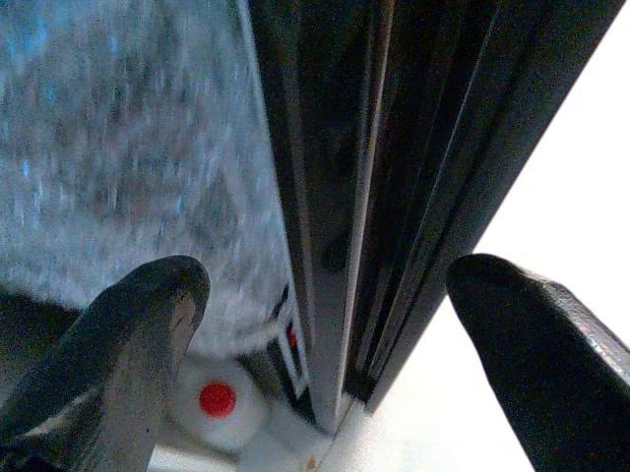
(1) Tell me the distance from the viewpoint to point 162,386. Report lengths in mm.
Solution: Approximately 80 mm.
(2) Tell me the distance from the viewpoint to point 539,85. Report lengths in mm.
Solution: Approximately 94 mm.
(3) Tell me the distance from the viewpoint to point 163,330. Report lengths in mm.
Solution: Approximately 77 mm.
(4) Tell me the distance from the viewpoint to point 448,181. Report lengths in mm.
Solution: Approximately 127 mm.
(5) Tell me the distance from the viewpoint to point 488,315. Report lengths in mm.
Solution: Approximately 86 mm.
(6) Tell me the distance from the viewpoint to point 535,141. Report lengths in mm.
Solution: Approximately 108 mm.
